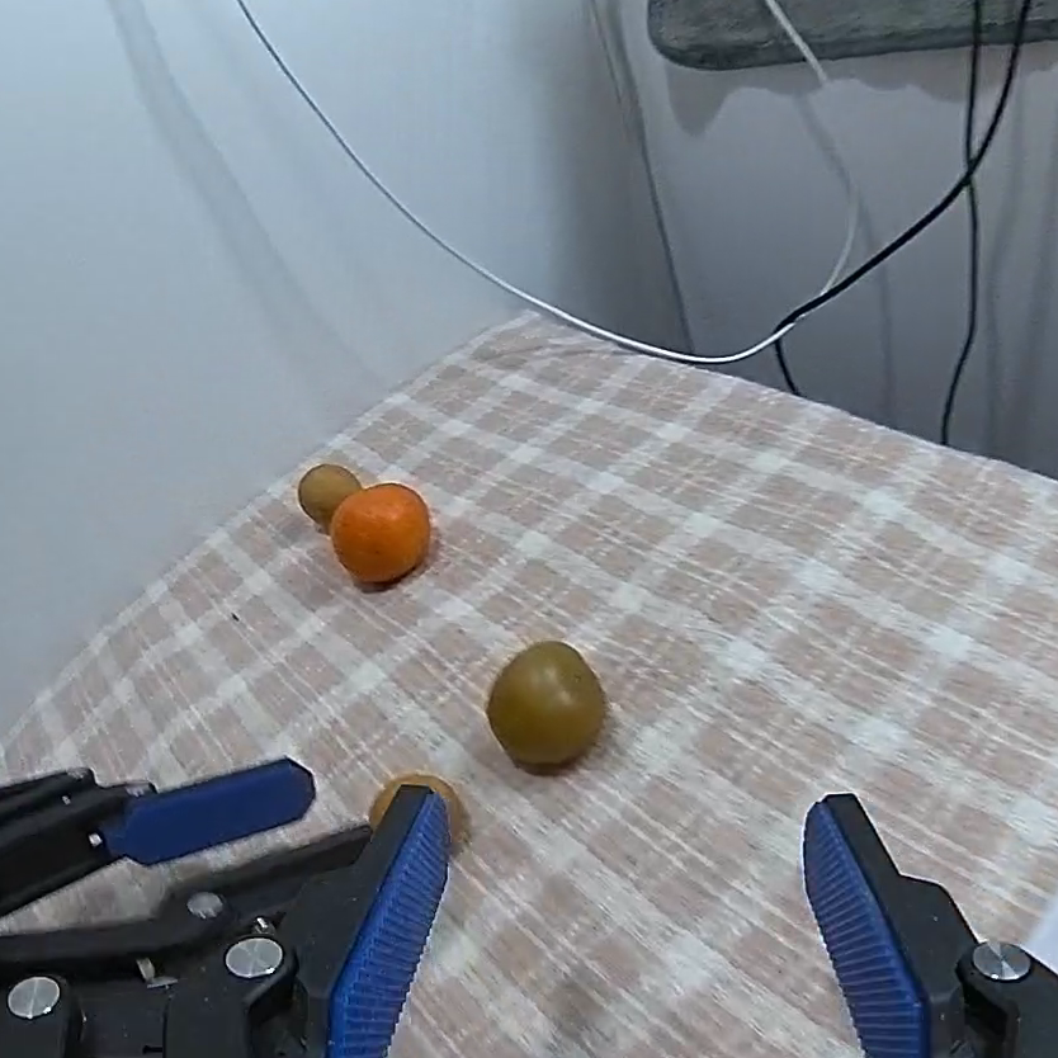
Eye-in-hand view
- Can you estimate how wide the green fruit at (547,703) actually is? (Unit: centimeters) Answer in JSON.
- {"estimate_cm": 3.2}
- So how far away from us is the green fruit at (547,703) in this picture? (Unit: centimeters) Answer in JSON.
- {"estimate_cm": 20.6}
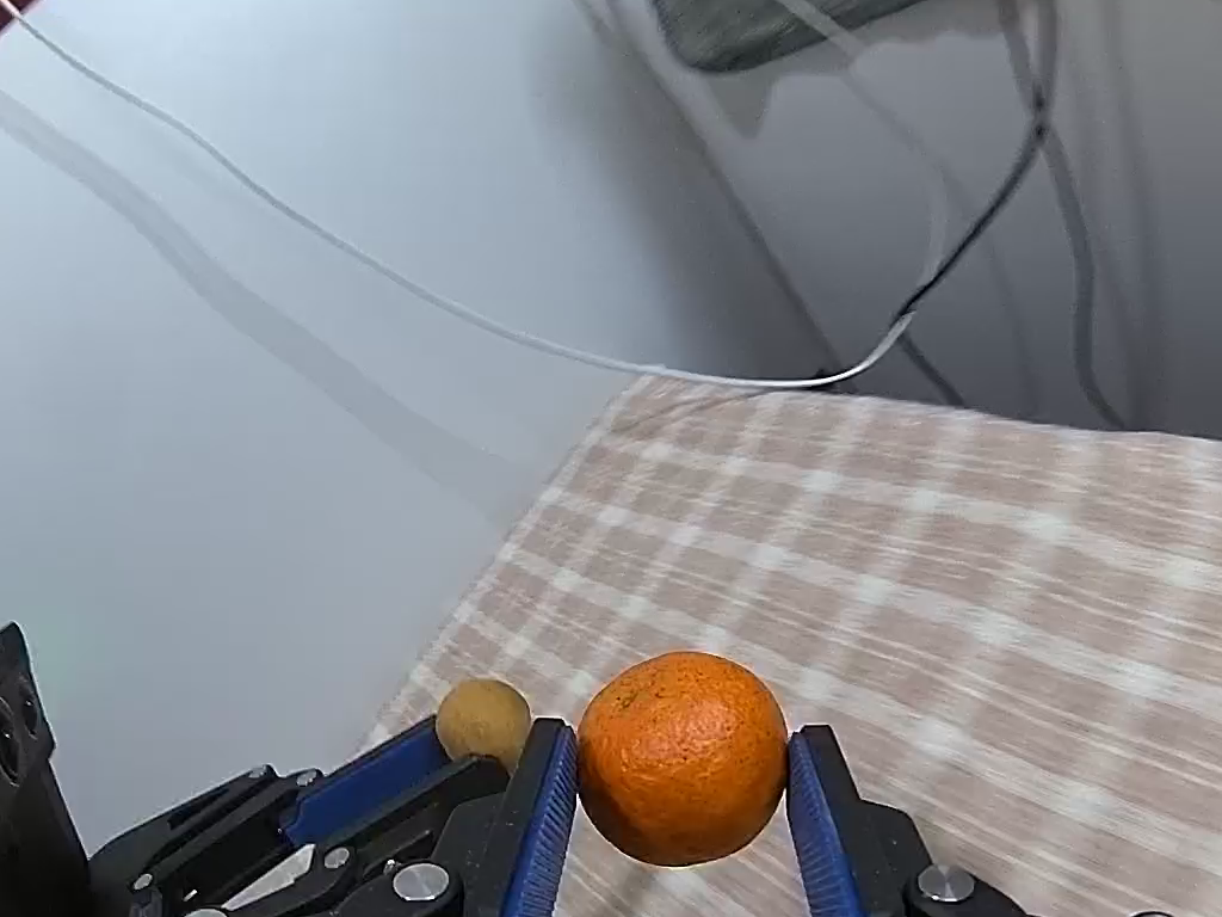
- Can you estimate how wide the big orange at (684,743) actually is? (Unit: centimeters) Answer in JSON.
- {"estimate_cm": 3.3}
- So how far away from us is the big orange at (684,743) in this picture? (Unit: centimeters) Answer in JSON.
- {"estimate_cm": 10.8}
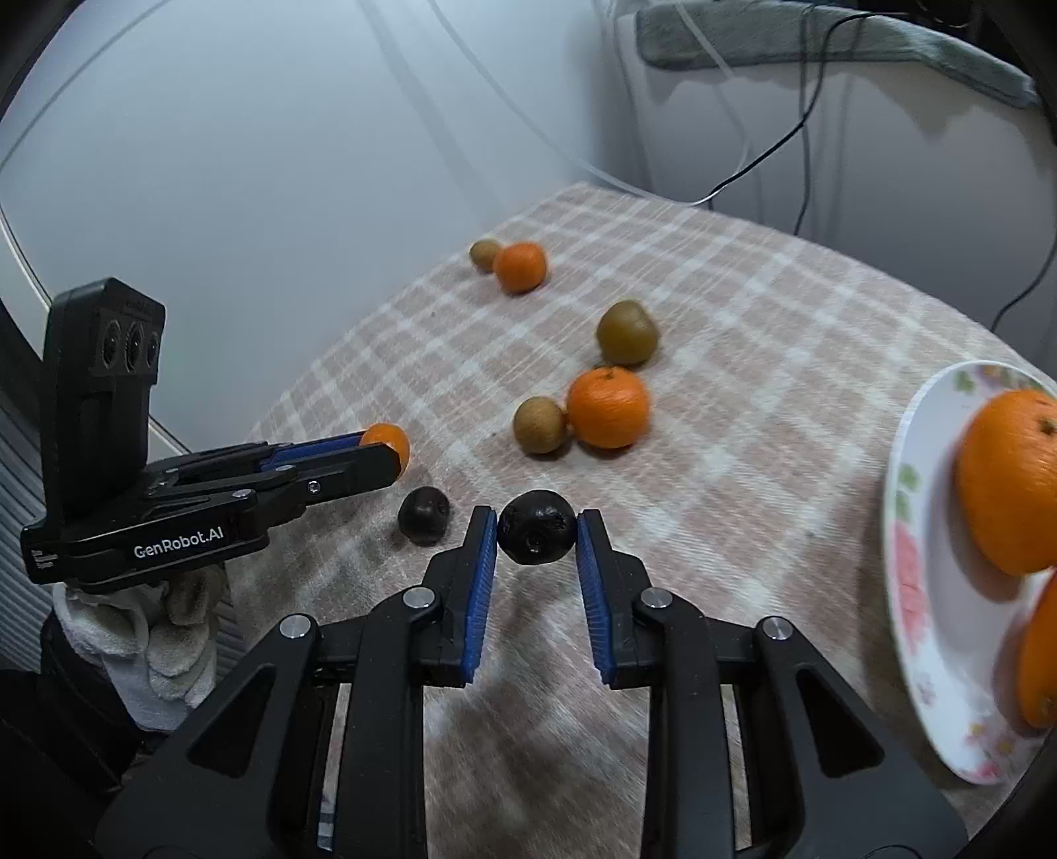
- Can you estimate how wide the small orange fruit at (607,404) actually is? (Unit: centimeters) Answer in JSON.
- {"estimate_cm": 3.5}
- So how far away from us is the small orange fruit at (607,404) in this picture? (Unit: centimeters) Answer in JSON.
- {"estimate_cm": 16.4}
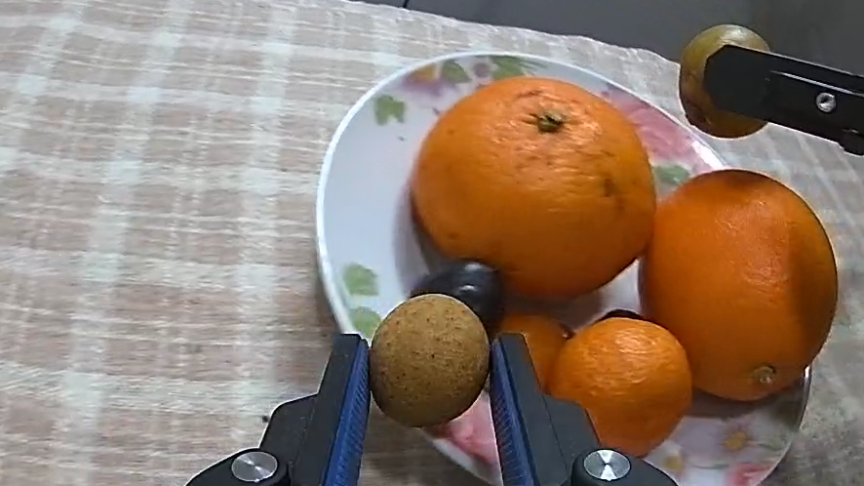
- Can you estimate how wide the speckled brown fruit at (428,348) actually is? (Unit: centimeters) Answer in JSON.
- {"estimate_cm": 2.3}
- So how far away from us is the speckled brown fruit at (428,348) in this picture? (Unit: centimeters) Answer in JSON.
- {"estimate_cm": 11.2}
